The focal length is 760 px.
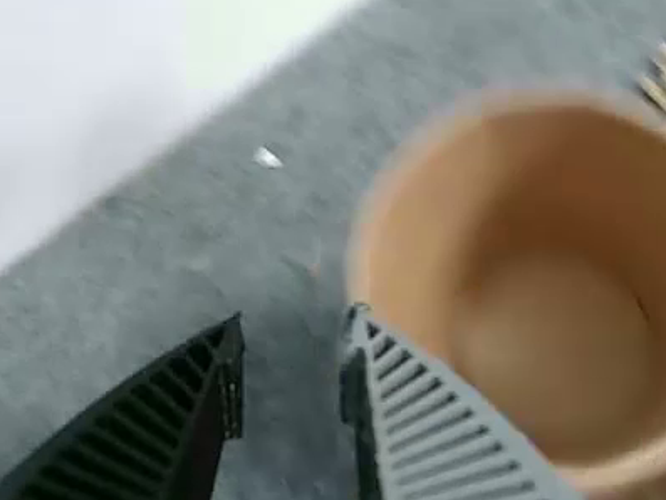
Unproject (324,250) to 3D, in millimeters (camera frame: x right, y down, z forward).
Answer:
(-4, 0, 381)

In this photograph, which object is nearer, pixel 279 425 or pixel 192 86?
pixel 279 425

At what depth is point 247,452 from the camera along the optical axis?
0.353 m

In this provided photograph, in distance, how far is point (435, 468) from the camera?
92 millimetres

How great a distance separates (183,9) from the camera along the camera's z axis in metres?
0.379

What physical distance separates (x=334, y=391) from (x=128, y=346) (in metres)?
0.115

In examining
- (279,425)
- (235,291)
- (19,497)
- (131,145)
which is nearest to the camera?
(19,497)

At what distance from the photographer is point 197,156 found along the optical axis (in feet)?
1.393

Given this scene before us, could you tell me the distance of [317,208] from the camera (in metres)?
0.390

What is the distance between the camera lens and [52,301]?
416 mm

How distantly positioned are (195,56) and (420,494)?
35.2 centimetres

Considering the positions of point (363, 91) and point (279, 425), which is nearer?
point (279, 425)

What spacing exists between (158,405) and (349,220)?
27.7cm

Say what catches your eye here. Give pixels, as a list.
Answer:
- top cup (551, 291)

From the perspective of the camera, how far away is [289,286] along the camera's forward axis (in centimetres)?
37.9

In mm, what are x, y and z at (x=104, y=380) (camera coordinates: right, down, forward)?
(-119, 68, 388)

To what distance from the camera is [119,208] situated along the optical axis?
42.6cm

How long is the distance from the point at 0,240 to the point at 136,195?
0.266 ft
